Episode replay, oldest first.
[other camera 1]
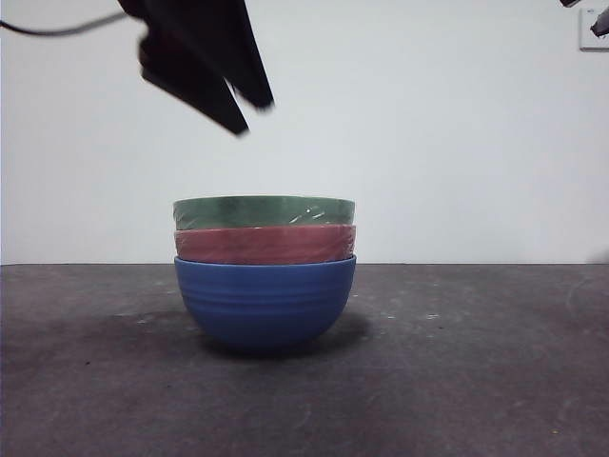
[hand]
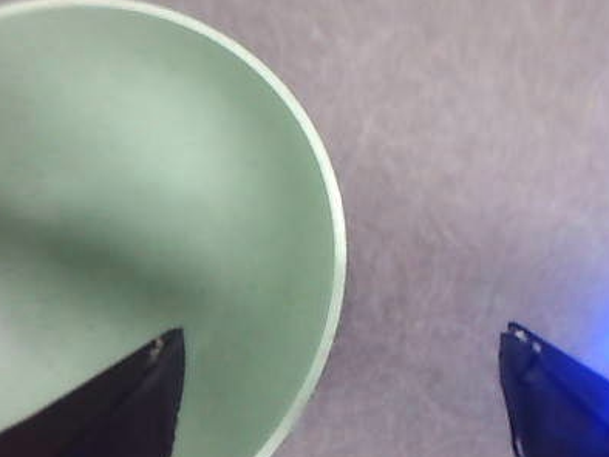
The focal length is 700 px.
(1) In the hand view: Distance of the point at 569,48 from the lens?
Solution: About 31.9 cm.
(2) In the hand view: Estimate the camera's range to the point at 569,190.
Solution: About 30.5 cm.
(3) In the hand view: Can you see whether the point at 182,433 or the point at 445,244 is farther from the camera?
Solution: The point at 445,244.
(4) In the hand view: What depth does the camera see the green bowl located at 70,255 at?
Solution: About 27.1 cm.
